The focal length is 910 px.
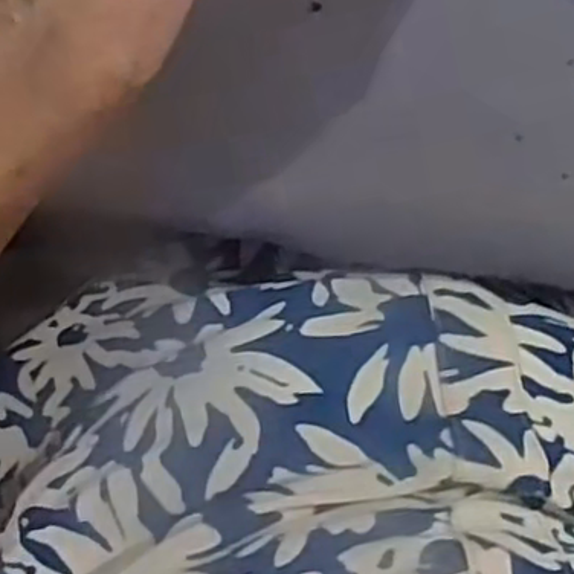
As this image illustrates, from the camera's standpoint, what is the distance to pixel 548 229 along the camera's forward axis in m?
0.280

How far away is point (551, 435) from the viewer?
0.257m

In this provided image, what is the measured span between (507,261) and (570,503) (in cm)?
7.2

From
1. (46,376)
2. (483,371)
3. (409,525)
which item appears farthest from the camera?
(46,376)

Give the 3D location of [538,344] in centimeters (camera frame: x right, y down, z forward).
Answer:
(7.3, 1.6, 27.6)

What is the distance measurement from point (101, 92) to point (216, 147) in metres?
0.060

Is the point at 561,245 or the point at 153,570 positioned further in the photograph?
the point at 561,245

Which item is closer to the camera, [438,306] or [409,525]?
[409,525]

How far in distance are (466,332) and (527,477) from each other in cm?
4.7

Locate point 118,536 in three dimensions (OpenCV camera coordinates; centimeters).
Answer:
(-4.8, 7.0, 25.7)

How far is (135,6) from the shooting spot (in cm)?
19.8

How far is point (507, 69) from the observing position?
0.272 metres

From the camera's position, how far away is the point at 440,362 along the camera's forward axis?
0.262 metres

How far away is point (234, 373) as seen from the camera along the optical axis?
0.872ft

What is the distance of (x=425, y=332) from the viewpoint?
0.269 metres

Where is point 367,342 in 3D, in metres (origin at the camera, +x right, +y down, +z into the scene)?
(0.023, 0.016, 0.267)

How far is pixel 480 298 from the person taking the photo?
28.1 centimetres

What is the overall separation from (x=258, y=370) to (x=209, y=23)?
0.101 meters

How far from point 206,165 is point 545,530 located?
0.130 m

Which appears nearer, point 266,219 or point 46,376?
point 266,219

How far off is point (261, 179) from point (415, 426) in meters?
0.081

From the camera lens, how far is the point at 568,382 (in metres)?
0.271

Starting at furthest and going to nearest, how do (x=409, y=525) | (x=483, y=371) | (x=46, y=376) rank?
(x=46, y=376)
(x=483, y=371)
(x=409, y=525)
